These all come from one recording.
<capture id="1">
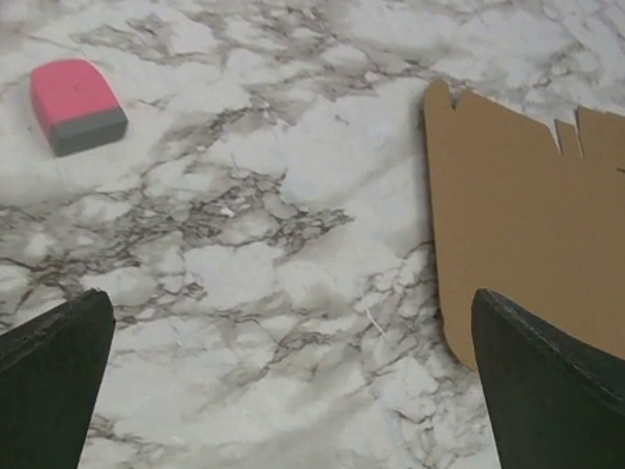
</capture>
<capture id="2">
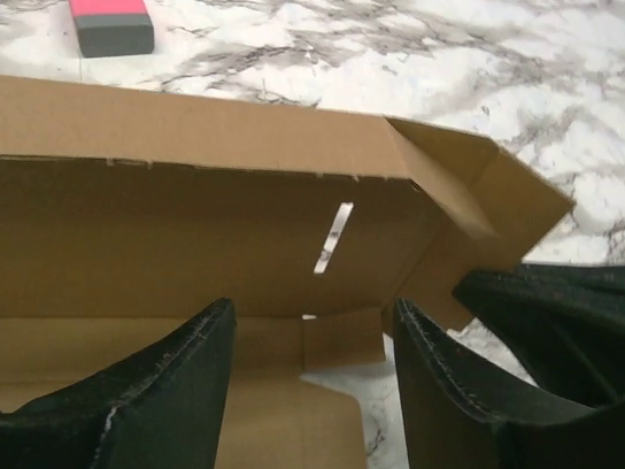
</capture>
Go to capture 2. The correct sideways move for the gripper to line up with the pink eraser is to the left.
